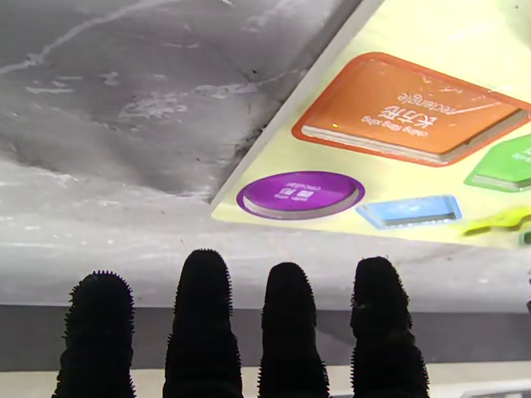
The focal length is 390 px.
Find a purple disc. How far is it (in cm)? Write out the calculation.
Position in the image: (296, 196)
Endpoints: (237, 195), (362, 195)
Span in the image = 362 - 237 = 125 px
Real span ~ 5.0 cm
Depth = focal length * real span / span in the image = 390 * 5.0 / 125 = 15.6 cm
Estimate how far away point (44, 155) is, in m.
0.12
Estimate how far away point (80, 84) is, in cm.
9.3
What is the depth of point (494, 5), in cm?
7.3
